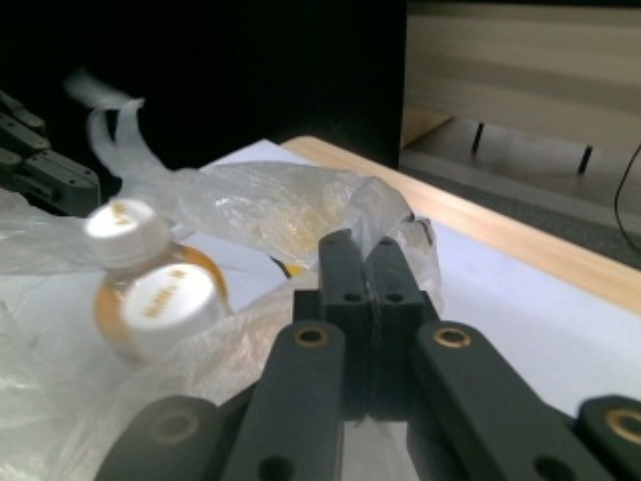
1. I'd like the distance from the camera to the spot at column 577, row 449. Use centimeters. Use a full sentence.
The camera is separated from the spot at column 577, row 449 by 4.7 cm.
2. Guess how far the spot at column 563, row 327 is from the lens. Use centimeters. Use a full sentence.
The distance between the lens and the spot at column 563, row 327 is 30.6 cm.
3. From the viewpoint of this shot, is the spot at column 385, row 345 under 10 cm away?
yep
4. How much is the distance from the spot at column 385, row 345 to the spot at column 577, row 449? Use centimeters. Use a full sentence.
distance from the spot at column 385, row 345 to the spot at column 577, row 449 is roughly 3.4 cm
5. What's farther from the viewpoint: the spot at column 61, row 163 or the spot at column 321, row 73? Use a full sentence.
Of the spot at column 61, row 163 and the spot at column 321, row 73, the one with the larger depth is the spot at column 321, row 73.
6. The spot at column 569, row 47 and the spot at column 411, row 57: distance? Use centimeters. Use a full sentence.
The Euclidean distance from the spot at column 569, row 47 to the spot at column 411, row 57 measures 56.1 cm.
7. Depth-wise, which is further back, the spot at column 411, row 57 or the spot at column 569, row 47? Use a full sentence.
Looking at the spot at column 411, row 57 and the spot at column 569, row 47, the one further back is the spot at column 411, row 57.
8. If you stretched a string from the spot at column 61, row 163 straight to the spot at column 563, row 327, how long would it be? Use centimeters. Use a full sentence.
The spot at column 61, row 163 and the spot at column 563, row 327 are 34.5 cm apart.
